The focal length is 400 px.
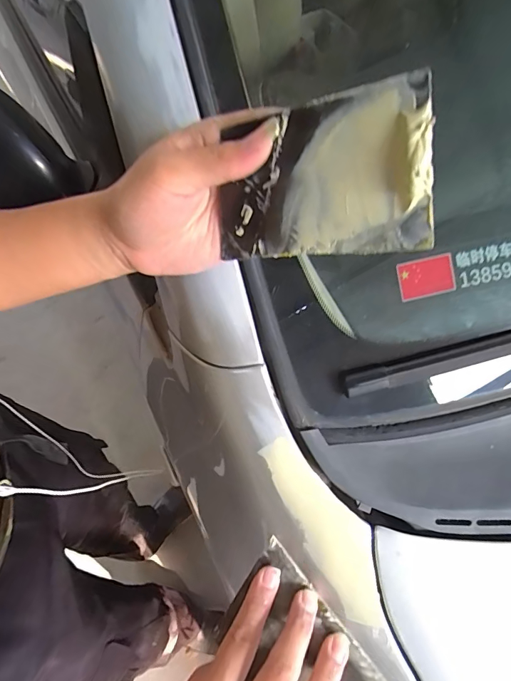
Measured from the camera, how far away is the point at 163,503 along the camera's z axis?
44.82 inches

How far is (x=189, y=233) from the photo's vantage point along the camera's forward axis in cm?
25.8

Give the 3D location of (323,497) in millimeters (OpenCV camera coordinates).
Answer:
(49, 114, 292)

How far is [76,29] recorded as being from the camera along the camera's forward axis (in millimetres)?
320

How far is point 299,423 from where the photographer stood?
12.07 inches

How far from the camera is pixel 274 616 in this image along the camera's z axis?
28.7cm

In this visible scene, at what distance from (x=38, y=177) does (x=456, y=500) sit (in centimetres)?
41.6

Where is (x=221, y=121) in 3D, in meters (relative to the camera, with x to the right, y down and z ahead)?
(-0.019, -0.123, 0.226)

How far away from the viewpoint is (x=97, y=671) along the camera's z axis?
539 mm

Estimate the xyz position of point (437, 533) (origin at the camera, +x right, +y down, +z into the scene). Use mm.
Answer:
(127, 135, 281)

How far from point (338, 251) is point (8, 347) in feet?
4.65

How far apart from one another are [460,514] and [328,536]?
93 millimetres

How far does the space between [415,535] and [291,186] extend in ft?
0.81

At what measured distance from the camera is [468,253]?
300 millimetres

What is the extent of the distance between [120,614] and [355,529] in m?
0.49

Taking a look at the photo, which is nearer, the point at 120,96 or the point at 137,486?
the point at 120,96

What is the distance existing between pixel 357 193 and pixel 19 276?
0.24 meters

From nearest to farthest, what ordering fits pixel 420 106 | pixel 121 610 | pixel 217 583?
pixel 420 106
pixel 121 610
pixel 217 583

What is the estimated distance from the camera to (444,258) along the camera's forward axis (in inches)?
11.86

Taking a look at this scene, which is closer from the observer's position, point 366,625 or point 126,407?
point 366,625

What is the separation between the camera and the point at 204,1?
0.27 meters

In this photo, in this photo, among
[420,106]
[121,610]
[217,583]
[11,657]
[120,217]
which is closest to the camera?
[420,106]
